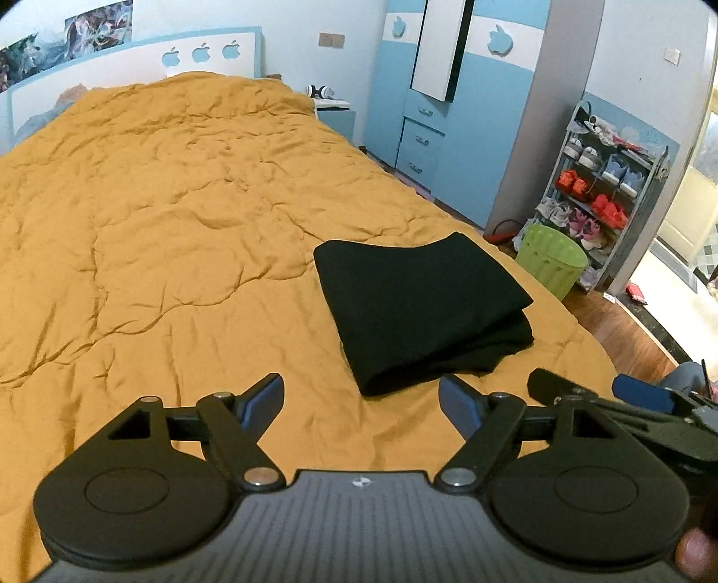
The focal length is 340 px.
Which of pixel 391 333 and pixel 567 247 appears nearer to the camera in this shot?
pixel 391 333

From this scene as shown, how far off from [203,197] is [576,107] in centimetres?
167.6

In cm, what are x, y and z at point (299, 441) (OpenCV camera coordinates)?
(-5.1, 12.0, 26.1)

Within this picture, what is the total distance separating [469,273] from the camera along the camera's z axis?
400 mm

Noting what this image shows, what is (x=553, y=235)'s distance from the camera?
134.7 cm

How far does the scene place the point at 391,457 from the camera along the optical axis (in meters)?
0.255

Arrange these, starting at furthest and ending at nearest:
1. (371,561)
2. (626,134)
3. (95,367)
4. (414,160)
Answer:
(414,160) → (626,134) → (95,367) → (371,561)

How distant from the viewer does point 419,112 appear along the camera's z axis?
5.388 feet

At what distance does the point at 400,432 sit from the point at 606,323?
160.3 centimetres

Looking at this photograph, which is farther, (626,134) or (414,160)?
(414,160)

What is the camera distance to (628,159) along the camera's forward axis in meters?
1.052

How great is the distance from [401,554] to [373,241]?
47.8 centimetres

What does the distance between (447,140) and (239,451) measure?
1785mm

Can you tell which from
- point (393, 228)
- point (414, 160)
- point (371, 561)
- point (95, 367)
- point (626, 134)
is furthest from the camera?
point (414, 160)

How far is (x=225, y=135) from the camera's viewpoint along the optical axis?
871 mm

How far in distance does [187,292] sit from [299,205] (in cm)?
26.5

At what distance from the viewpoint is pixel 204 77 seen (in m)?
1.133

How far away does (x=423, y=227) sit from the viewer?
1.789 ft

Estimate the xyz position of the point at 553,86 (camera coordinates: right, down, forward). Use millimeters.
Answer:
(886, -973, 1115)

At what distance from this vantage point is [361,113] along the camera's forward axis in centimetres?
203.6

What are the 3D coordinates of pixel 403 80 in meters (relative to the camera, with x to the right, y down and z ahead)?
(0.254, -1.283, 1.666)

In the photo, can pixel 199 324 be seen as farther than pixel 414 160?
No

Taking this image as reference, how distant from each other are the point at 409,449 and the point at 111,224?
0.606 m
